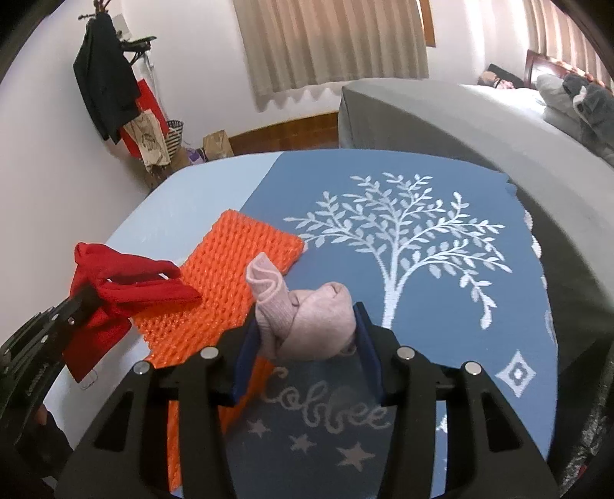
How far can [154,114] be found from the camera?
95.4cm

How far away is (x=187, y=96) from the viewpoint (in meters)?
1.45

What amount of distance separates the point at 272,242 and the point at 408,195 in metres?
0.14

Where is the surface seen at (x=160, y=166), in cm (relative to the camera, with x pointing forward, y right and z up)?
(112.6, -87.2, 50.8)

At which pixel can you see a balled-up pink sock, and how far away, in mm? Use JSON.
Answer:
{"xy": [307, 318], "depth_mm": 101}

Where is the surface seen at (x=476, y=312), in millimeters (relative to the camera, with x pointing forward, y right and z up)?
(125, 114, -41)

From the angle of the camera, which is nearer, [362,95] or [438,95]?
[438,95]

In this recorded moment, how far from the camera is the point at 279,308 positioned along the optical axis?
0.10 m

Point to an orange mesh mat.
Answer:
[230, 285]

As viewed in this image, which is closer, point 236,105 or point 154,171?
point 154,171

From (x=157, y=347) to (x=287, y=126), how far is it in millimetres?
2023

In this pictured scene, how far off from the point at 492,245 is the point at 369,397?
0.16 m

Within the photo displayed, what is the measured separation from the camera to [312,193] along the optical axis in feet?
0.82

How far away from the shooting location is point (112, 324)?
0.414 ft

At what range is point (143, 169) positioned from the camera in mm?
1306

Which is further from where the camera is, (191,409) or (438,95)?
(438,95)

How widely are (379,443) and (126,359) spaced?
208mm

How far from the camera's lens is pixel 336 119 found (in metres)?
1.80

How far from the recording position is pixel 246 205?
0.26 meters
